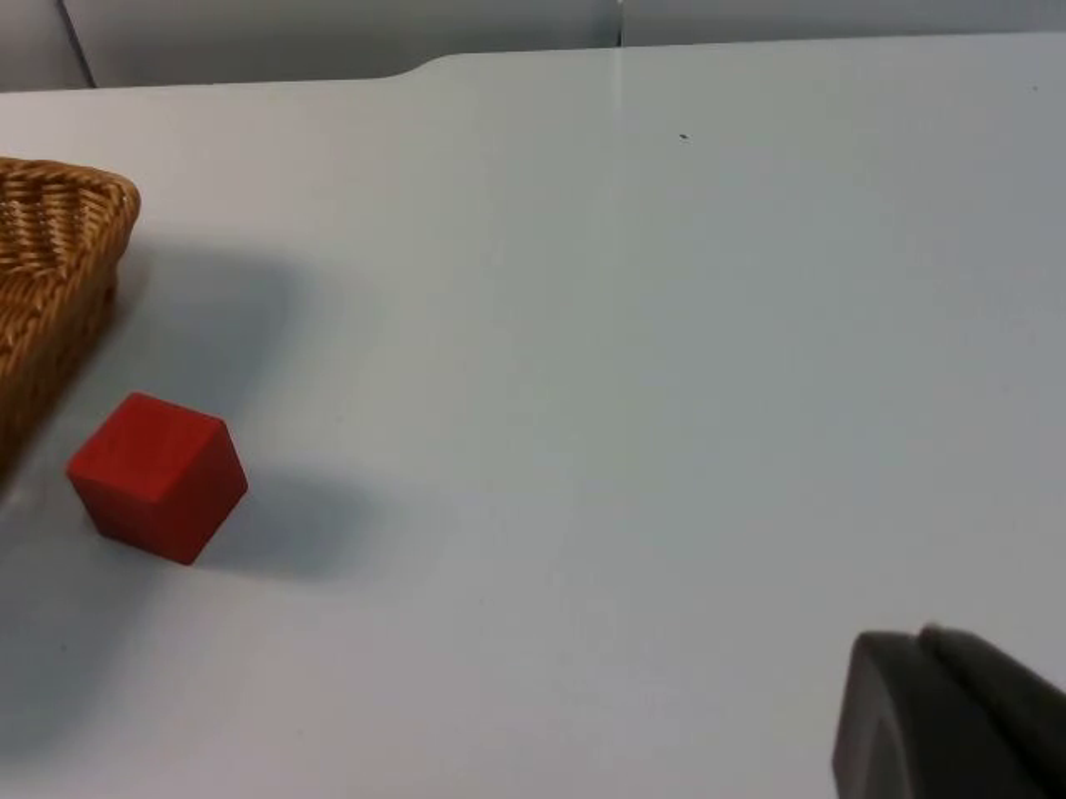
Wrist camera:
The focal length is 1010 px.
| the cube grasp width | 6.8 cm |
